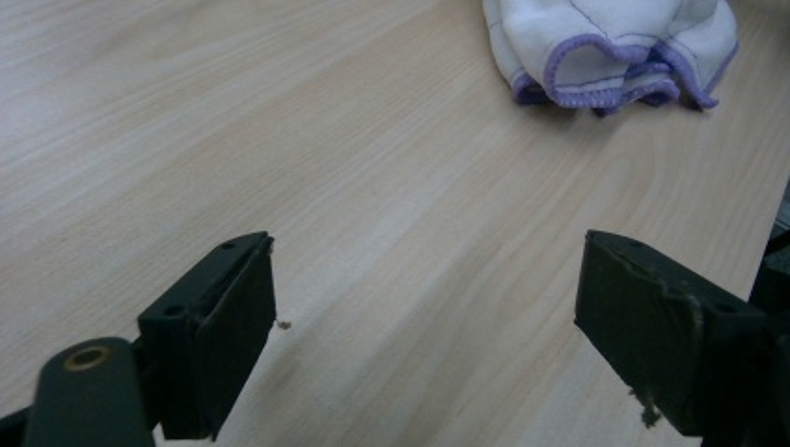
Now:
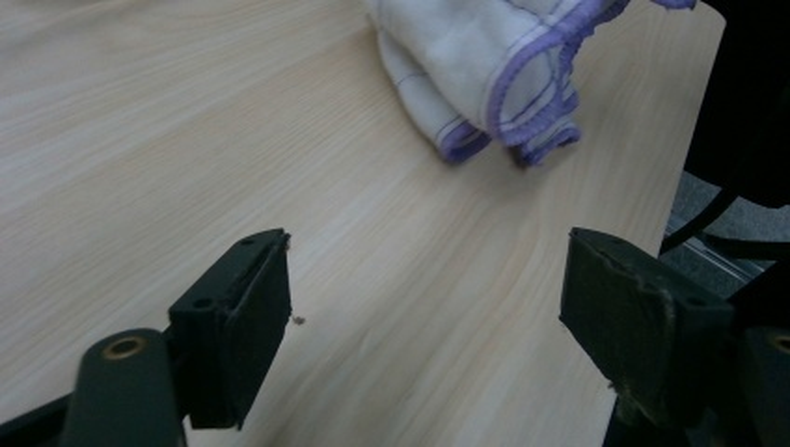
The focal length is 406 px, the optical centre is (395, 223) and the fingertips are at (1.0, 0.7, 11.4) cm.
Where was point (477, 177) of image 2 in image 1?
[581, 131]
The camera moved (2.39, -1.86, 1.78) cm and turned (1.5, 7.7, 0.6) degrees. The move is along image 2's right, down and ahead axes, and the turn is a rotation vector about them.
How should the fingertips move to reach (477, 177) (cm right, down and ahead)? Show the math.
Same point in image 1: (581, 131)
Lens distortion: small
With the camera's turn undone = (581, 131) rotated by (-1.5, -7.7, -0.6) degrees = (517, 145)
Parallax in x = 517 − 477 = 40 px
Pixels from centre = 517 − 395 = 122 px
Depth = (focal length × move right − pixels from centre × move ahead) ÷ parallax = (406 × 2.39 − 122 × 1.78) ÷ 40 = (970.34 − 217.16) ÷ 40 = 753.18 ÷ 40 = 18.8 cm
Right of the camera = (x − centre x) × depth ÷ focal length = (477 − 395) × 18.8 ÷ 406 = 3.8 cm
Down from the camera = (y − centre y) × depth ÷ focal length = (177 − 223) × 18.8 ÷ 406 = -2.1 cm
Offset = (right, down, depth) − fingertips = (3.8, -2.1, 18.8) − (1.0, 0.7, 11.4) = (2.8, -2.8, 7.4) cm
Is that point where the fingertips would close? no
